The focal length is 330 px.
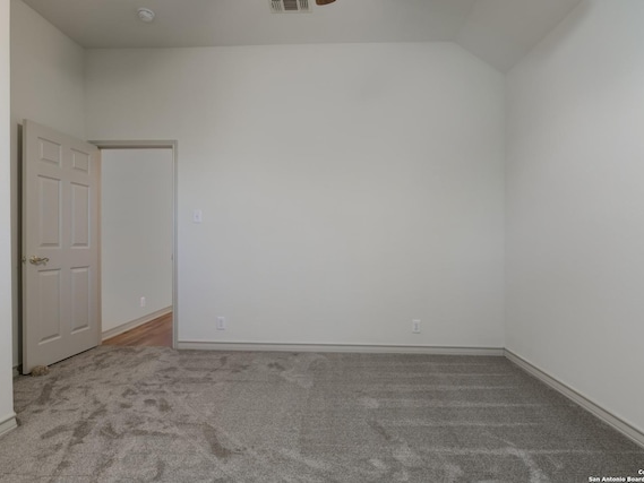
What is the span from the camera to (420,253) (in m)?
3.23

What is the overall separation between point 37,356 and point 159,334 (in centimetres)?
127

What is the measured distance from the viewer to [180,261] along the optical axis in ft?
10.9

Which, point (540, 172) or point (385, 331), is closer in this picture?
point (540, 172)

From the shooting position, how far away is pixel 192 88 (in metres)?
3.33

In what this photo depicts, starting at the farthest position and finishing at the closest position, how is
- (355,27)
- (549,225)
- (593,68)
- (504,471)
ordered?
1. (355,27)
2. (549,225)
3. (593,68)
4. (504,471)

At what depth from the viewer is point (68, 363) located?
295cm

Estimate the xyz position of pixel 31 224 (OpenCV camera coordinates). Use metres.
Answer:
(-2.36, -0.14, 2.71)

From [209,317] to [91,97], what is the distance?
99.8 inches

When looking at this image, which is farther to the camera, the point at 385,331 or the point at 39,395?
the point at 385,331

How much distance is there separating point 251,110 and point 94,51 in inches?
68.2

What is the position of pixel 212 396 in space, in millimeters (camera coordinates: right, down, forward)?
(-764, 1080, 2315)

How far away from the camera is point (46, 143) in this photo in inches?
112

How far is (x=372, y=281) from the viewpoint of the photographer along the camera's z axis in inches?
128

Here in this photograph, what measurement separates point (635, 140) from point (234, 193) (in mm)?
3000

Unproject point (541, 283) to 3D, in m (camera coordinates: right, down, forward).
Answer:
(1.73, 0.33, 2.61)

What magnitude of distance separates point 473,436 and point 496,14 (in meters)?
3.02

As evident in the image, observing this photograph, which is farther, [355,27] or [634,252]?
[355,27]

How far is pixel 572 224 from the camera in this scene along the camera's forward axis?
2.28 meters

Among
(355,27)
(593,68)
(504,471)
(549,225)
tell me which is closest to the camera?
(504,471)

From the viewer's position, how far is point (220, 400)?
2.25m

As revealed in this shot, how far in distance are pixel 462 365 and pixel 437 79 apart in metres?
2.67

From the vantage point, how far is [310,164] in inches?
129
